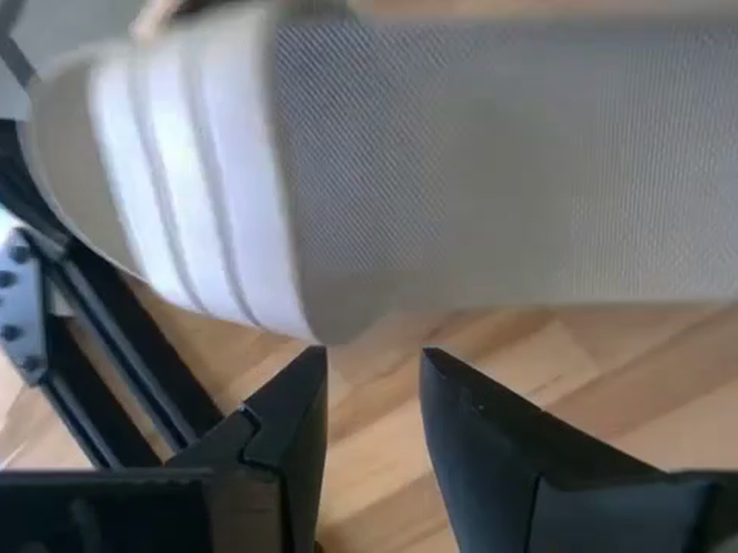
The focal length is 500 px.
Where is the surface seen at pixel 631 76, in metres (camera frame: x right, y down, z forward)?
(0.062, -0.048, 0.124)

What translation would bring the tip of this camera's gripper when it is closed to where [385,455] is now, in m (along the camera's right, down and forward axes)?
(0.005, 0.055, 0.100)

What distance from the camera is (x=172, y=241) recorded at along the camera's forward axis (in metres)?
0.152

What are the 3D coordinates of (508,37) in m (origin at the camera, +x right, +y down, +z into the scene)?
(0.033, -0.057, 0.122)

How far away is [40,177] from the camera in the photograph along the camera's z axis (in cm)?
18.4

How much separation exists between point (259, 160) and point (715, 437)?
16.7 cm

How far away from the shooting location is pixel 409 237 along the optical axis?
14.3cm

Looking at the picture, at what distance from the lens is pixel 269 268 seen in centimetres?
13.9

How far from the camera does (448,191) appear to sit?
137mm

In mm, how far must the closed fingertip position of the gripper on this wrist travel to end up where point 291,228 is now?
46

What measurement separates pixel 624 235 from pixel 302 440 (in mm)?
115

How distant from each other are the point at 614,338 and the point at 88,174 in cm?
19.7

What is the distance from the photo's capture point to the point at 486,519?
72mm

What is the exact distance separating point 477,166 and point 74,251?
185mm

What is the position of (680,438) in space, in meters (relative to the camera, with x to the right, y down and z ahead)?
(0.102, 0.054, 0.172)

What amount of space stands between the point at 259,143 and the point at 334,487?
0.529 feet

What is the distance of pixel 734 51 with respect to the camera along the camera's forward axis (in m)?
0.120

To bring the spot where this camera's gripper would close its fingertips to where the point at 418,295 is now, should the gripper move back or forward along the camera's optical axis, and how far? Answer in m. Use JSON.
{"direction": "forward", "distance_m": 0.048}

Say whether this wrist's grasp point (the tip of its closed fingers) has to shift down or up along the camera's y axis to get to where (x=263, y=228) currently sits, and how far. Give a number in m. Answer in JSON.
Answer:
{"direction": "up", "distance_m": 0.033}

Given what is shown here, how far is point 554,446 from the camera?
6.5cm

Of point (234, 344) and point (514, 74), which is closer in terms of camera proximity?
point (514, 74)

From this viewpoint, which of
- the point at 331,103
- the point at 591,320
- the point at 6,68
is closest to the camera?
the point at 331,103

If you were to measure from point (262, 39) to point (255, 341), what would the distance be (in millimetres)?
137

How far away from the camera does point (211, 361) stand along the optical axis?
23.1cm

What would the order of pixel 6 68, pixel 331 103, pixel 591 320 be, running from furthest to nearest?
pixel 6 68
pixel 591 320
pixel 331 103

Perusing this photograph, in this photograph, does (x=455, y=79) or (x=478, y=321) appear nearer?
(x=455, y=79)

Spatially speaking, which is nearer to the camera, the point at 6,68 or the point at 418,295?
the point at 418,295
